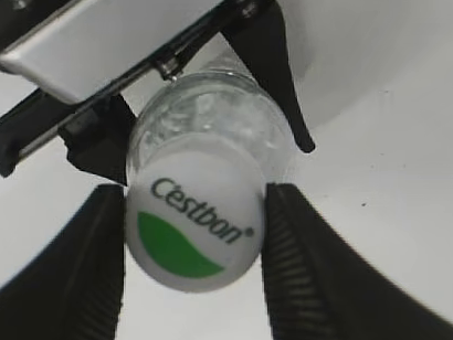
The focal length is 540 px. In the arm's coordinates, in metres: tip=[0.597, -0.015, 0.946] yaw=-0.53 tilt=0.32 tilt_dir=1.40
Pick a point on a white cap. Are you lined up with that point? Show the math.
White cap: at (193, 220)
Going straight down, the gripper lands at: (196, 224)
Offset right in the picture ≈ 0.001 m
Offset up in the picture ≈ 0.005 m
Picture right, in the arm's axes = (cos(yaw), sin(yaw)) = (cos(-0.53), sin(-0.53)) = (0.863, -0.506)
Picture up, in the arm's axes = (-sin(yaw), cos(yaw)) = (0.506, 0.863)
Move = offset right × picture right + offset up × picture up = 0.001 × (0.863, -0.506) + 0.005 × (0.506, 0.863) = (0.003, 0.004) m
New position = tip + move = (0.597, -0.015) + (0.003, 0.004) = (0.600, -0.011) m
Distance to move = √(0.003² + 0.004²) = 0.005 m
Lined up (within 0.02 m)? 0.005 < 0.02, so yes
